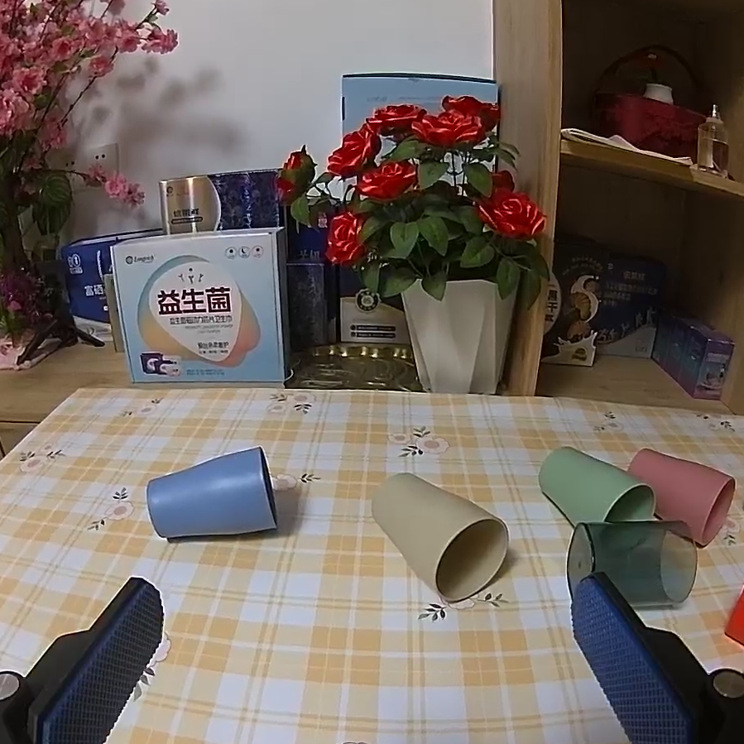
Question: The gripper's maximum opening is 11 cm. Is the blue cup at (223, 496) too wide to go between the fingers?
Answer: No.

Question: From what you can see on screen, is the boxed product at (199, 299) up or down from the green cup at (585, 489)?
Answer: Up.

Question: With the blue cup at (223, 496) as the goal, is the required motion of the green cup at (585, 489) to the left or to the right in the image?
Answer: Left.

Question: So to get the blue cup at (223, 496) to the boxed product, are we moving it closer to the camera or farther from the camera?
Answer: Farther.

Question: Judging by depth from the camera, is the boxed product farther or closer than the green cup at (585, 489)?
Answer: Farther.

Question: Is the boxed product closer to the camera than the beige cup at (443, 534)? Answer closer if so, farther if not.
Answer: Farther.

